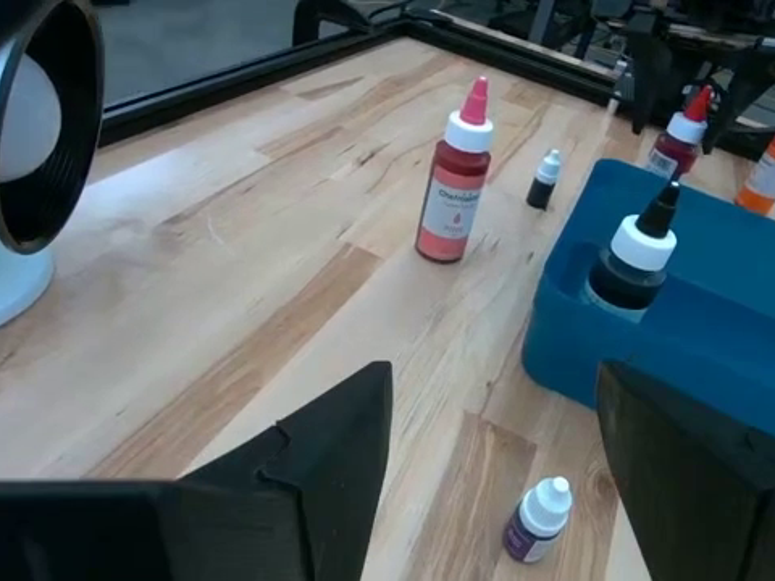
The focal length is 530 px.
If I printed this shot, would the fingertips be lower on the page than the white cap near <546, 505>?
No

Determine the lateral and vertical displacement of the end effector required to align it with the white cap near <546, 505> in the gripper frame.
Right by 2.5cm and down by 8.5cm

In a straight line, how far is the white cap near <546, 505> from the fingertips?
10.7cm

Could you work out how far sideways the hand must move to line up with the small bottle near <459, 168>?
Left by 0.6cm

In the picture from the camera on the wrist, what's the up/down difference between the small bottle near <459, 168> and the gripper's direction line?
Up by 2.0cm

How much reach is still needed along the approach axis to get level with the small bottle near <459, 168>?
22.2cm

